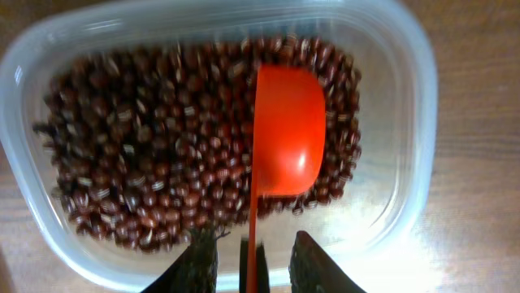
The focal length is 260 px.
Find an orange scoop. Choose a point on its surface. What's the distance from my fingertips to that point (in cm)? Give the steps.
Where the fingertips would meet: at (257, 242), depth ≈ 9.5 cm
Orange scoop: at (289, 104), depth ≈ 11.3 cm
Ahead = object depth - fingertip depth = 11.3 - 9.5 = 1.8 cm
Right of the fingertips ≈ 1.4 cm
Down from the fingertips ≈ -5.2 cm
Straight-line distance = √(ahead² + right² + down²) = √(1.8² + 1.4² + (-5.2)²) = 5.7 cm
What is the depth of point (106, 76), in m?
0.103
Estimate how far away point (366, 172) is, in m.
0.181
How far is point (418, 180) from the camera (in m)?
0.182
